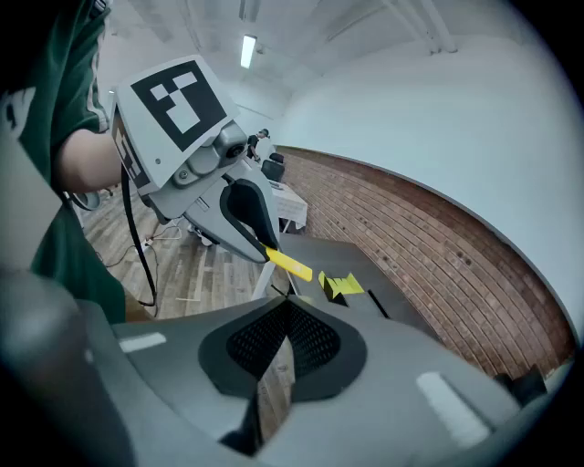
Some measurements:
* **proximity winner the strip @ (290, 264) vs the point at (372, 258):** the strip @ (290, 264)
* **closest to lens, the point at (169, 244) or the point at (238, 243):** the point at (238, 243)
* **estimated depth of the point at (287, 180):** 259.2 cm
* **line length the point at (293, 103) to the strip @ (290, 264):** 420.7 cm
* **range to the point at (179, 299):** 82.1 cm
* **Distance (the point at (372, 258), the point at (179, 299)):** 154.5 cm
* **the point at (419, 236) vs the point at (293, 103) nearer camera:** the point at (419, 236)
